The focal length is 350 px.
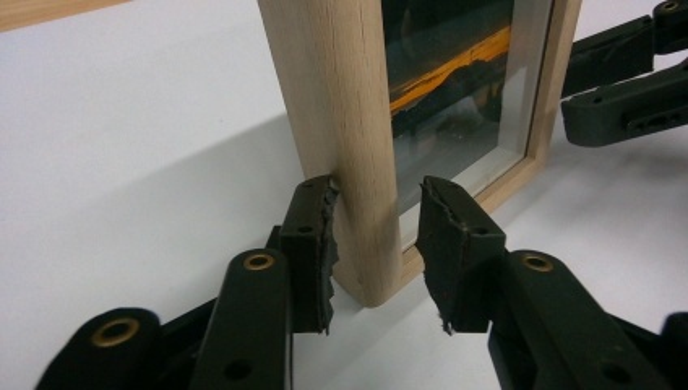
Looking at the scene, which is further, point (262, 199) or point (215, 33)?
point (215, 33)

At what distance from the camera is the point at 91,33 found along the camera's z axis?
0.756 ft

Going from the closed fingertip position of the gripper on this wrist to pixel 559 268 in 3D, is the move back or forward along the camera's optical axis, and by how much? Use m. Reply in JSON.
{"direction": "back", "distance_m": 0.041}

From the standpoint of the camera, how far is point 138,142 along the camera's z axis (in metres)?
0.182

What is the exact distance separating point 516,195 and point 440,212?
0.119 meters

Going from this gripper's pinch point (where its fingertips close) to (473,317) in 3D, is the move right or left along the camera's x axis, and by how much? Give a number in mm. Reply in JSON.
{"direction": "right", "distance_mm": 24}

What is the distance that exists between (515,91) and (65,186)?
0.209 metres

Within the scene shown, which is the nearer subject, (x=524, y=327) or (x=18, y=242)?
(x=524, y=327)

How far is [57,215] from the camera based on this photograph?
0.505 ft

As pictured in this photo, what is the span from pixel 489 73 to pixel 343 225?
9.0 centimetres

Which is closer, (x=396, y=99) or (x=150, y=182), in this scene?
(x=396, y=99)

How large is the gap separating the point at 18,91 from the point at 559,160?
307mm

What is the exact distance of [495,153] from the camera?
171mm

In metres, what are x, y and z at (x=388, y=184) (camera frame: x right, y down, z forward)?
(0.012, -0.003, 0.094)

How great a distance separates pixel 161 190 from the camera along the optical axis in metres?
0.166

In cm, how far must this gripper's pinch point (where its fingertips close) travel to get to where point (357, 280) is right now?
3.4

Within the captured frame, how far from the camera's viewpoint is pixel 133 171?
6.73 inches

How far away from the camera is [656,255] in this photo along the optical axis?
0.170m

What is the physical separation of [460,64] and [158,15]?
9.01 inches

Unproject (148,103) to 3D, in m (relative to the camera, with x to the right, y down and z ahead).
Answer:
(-0.111, -0.052, 0.198)

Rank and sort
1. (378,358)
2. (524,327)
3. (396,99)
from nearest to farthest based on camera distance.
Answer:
(524,327), (396,99), (378,358)

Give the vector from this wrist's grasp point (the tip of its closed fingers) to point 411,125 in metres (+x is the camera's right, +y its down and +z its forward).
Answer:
(0.017, -0.018, 0.008)

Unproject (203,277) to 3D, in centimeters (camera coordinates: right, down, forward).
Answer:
(-5.8, 3.4, 14.4)

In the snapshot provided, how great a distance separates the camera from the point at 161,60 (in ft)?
0.723

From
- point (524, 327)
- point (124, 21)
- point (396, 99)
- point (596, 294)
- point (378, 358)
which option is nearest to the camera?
point (524, 327)

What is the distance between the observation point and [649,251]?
17.2 centimetres

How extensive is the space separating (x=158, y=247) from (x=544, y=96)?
0.178 m
